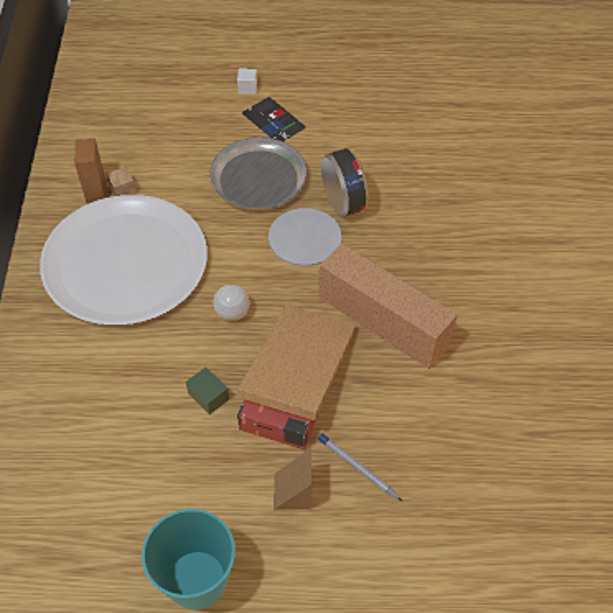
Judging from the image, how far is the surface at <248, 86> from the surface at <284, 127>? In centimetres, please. Approx. 9.1 centimeters
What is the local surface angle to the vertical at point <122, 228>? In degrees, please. Approx. 90 deg
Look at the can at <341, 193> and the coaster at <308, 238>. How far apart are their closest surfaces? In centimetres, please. Approx. 0.8 centimeters
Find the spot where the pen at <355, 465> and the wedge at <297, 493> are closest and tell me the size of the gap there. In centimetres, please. Approx. 3.6 centimeters
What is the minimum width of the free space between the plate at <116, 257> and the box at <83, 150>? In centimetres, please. Approx. 0.8 centimeters
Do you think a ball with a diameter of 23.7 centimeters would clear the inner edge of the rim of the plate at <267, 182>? Nope
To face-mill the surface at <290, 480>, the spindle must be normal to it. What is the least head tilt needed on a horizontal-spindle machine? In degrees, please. Approx. 32 deg
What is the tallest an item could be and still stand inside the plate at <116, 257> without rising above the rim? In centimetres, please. Approx. 1.2 centimeters
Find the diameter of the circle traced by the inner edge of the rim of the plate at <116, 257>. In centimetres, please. Approx. 20.6 centimeters
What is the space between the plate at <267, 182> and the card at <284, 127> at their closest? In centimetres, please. Approx. 1.5 centimeters
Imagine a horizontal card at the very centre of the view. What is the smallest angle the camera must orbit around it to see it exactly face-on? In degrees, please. Approx. 36 deg
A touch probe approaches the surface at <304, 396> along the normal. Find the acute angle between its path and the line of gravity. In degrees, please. Approx. 16 deg
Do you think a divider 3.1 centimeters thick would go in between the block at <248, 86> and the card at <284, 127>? Nope
